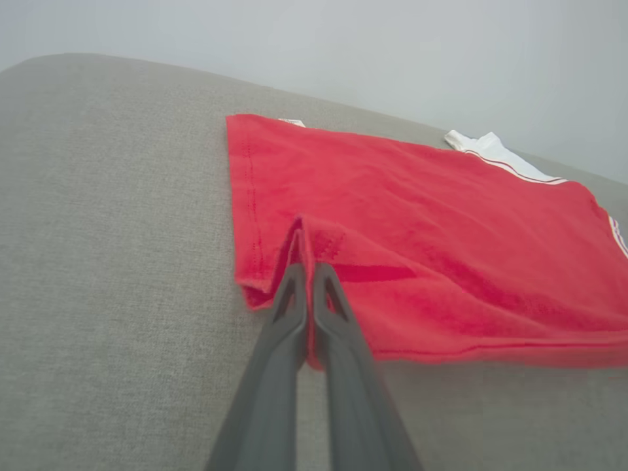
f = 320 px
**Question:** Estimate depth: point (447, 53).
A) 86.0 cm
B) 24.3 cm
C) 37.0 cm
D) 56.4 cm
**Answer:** D

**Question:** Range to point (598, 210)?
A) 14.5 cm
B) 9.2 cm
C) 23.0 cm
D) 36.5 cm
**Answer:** D

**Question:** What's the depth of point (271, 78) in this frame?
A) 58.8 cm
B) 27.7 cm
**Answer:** A

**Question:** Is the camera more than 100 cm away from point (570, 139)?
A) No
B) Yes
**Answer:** A

